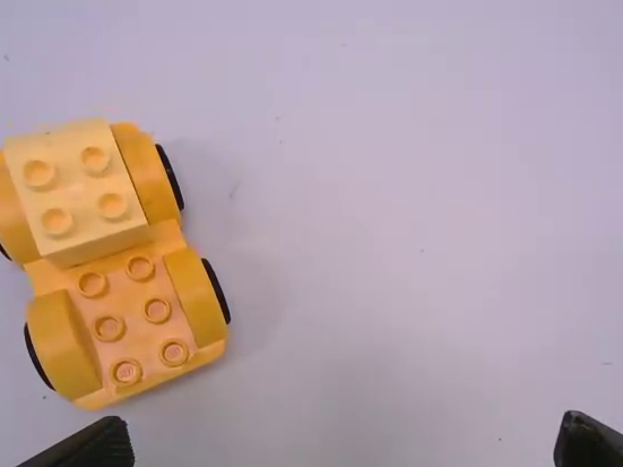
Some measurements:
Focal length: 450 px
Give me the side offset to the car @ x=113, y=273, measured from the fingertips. 78 millimeters to the left, more or less.
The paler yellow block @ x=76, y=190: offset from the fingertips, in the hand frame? It needs 82 millimeters to the left, 37 millimeters up and 63 millimeters forward.
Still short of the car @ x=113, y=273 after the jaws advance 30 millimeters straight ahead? Yes.
